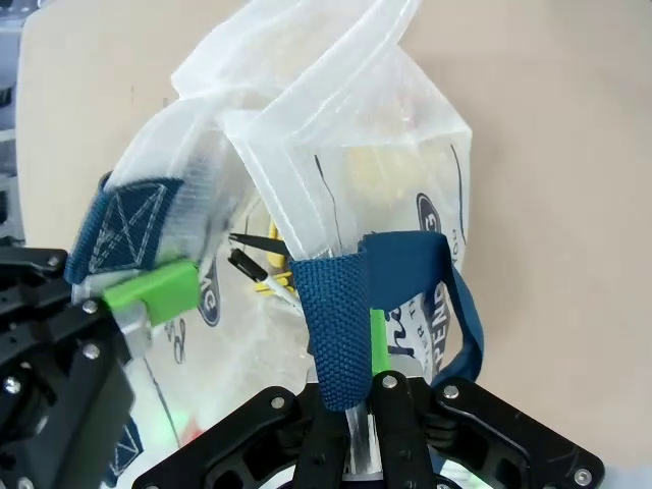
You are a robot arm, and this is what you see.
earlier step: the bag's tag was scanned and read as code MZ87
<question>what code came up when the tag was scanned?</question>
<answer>the tag's code was MZ87.</answer>
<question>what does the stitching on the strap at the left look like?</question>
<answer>it's pale stitching that forms a crossed box shape.</answer>
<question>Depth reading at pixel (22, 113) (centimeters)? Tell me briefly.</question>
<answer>Somewhere near 49.0 centimetres.</answer>
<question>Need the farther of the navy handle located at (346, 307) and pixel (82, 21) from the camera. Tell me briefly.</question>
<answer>Pixel (82, 21) lies farther out.</answer>
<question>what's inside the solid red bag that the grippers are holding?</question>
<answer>the bag isn't red, it's clear and whitish, with a marker and some yellow items inside</answer>
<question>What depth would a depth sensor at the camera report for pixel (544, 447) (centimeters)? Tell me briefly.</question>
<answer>Roughly 7.1 centimetres.</answer>
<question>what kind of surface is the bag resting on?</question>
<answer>a plain beige tabletop</answer>
